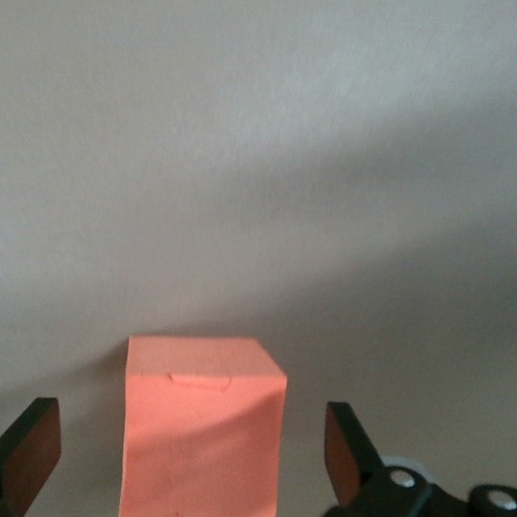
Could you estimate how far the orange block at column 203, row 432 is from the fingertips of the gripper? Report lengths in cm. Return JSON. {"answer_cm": 0.4}
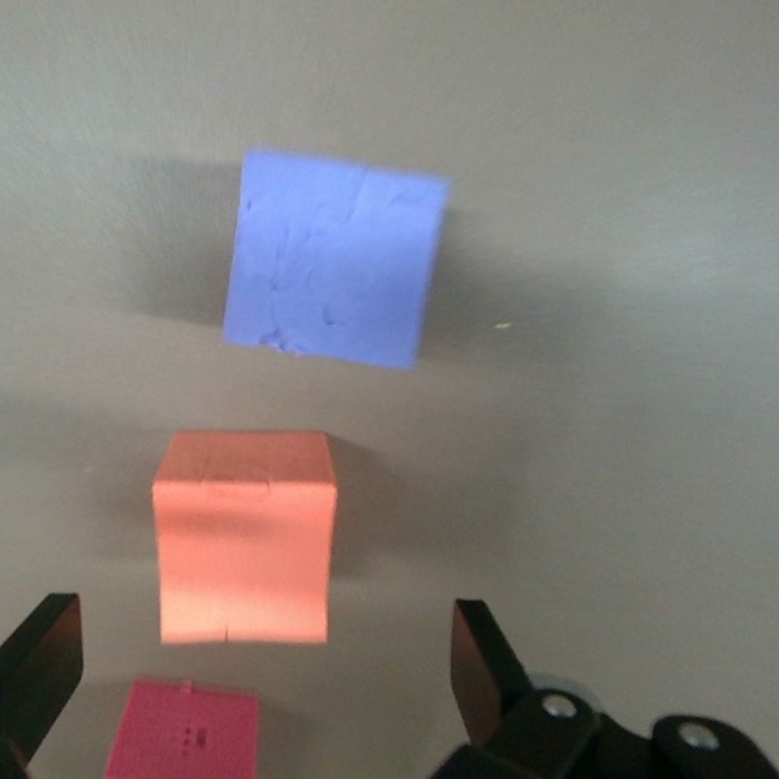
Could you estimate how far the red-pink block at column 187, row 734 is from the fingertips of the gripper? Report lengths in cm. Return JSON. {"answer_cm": 14.1}
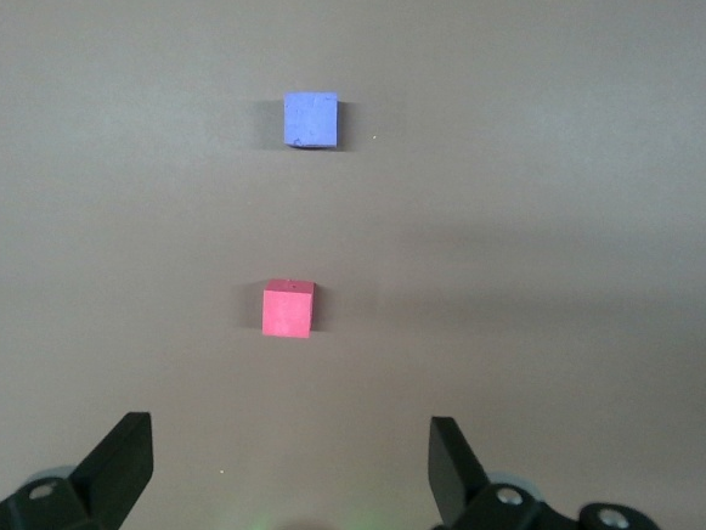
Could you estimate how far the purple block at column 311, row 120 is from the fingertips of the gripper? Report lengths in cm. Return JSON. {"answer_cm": 44.5}
